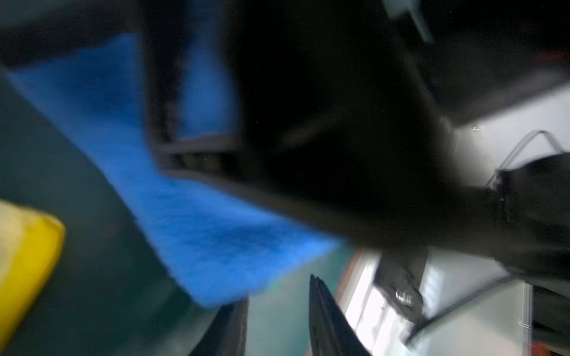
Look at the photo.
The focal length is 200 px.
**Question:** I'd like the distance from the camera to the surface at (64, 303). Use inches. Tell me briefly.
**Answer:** Approximately 3.2in.

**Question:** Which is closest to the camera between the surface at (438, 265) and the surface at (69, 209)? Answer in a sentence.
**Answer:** The surface at (69, 209) is closest.

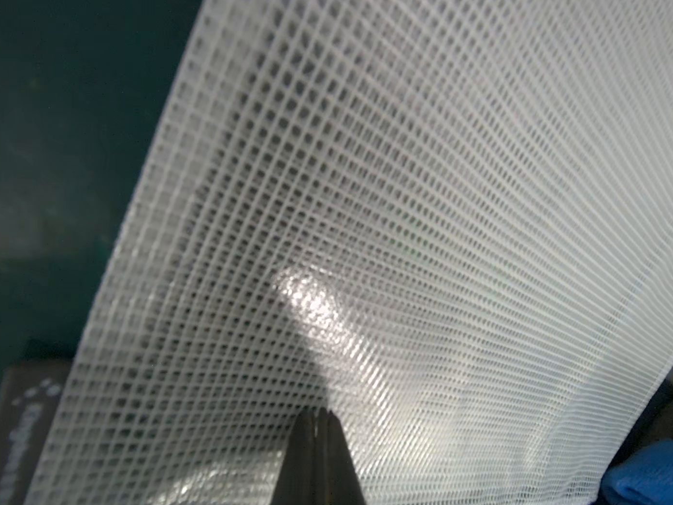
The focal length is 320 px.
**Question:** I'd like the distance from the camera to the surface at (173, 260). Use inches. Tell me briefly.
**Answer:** Approximately 2.4in.

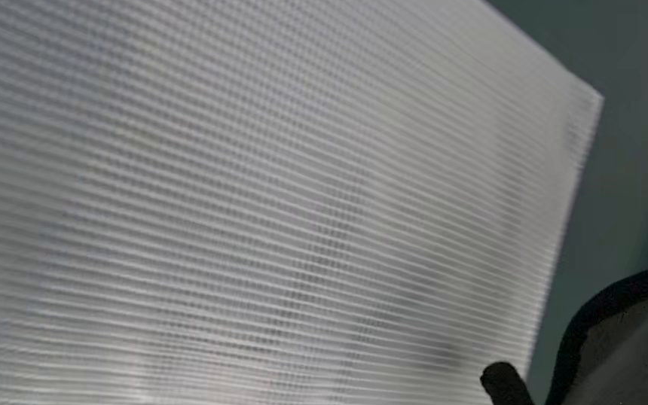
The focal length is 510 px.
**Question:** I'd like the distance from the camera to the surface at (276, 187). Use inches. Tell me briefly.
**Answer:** Approximately 6.8in.

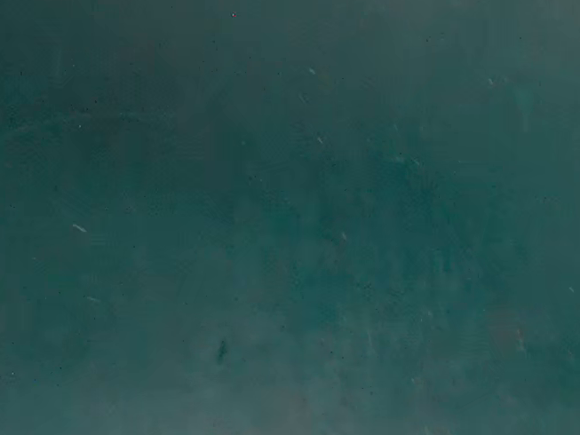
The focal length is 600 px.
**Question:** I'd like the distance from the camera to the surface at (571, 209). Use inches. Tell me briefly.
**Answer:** Approximately 12.6in.

